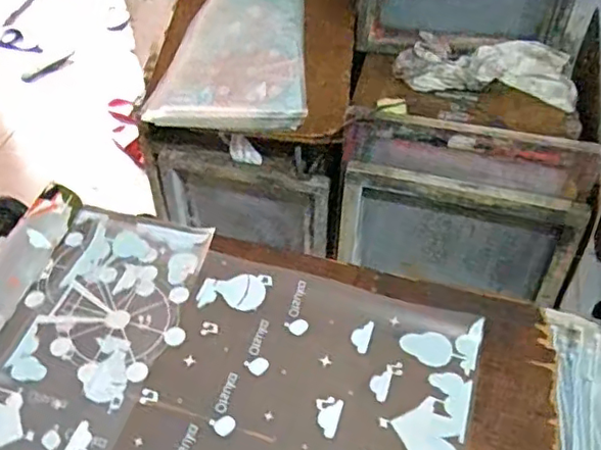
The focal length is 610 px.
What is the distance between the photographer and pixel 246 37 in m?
1.463

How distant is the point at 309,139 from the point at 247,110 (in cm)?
15.0

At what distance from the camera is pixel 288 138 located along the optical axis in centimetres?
131.8

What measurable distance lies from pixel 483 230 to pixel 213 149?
0.644m

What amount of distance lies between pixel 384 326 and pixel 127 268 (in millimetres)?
376

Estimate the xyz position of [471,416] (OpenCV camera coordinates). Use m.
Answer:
(0.197, 0.222, 0.732)

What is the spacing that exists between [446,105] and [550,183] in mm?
288

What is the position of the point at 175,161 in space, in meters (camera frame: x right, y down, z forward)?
(-0.301, -0.153, 1.446)

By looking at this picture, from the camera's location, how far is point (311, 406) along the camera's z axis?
2.450ft

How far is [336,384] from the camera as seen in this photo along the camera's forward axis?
76.4 centimetres

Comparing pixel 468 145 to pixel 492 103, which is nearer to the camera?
pixel 468 145

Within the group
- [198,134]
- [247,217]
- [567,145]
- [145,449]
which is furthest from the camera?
[247,217]

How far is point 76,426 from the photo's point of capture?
2.376ft

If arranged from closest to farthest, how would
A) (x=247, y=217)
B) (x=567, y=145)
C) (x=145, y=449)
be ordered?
(x=145, y=449) → (x=567, y=145) → (x=247, y=217)

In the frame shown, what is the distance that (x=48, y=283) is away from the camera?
2.824 ft

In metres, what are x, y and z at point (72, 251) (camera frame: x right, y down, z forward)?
(-0.346, 0.040, 0.899)

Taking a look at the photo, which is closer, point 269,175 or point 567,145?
point 567,145

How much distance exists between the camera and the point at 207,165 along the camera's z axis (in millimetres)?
1448

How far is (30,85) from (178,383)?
6.807ft

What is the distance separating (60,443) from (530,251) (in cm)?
106.9

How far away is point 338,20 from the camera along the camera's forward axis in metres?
1.539

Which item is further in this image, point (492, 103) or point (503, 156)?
point (492, 103)

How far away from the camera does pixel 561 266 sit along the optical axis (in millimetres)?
1306
